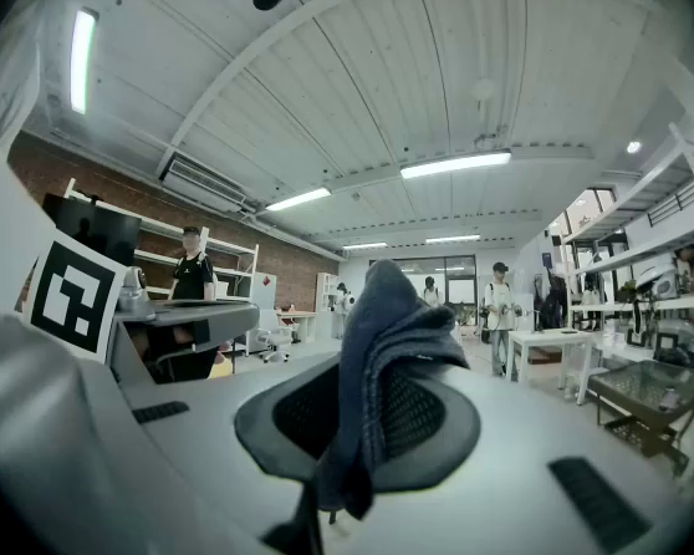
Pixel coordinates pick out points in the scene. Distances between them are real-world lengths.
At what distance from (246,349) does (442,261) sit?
553.8 centimetres

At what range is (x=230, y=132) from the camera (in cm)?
167.7

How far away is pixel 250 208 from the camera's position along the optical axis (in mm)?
3337

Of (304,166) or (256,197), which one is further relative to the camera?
(256,197)

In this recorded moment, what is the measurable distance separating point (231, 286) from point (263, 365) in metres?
1.681

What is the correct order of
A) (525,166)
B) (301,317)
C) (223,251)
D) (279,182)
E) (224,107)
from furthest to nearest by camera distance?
(301,317), (223,251), (279,182), (525,166), (224,107)

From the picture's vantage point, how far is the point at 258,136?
1.781 meters

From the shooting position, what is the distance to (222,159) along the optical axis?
84.65 inches

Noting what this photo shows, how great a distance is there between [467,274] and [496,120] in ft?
15.331

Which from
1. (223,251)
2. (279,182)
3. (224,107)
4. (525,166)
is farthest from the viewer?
(223,251)

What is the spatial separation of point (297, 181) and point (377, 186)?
1.279 m

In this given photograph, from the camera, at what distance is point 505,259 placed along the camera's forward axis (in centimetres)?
434.4

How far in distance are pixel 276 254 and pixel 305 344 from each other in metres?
2.303

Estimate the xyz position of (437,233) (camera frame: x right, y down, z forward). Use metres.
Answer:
(2.348, -1.133, 4.457)

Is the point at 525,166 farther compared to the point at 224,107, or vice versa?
the point at 525,166

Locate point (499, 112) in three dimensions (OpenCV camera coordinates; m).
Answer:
(1.462, -1.580, 1.063)

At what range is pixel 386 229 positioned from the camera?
13.784 feet

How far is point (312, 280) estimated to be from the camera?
18.770ft

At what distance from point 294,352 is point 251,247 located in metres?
2.424

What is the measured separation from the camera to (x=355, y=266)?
5.764 metres

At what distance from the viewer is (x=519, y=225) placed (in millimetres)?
3251

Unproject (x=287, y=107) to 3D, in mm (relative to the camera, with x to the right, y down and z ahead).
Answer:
(-627, -1669, 1409)
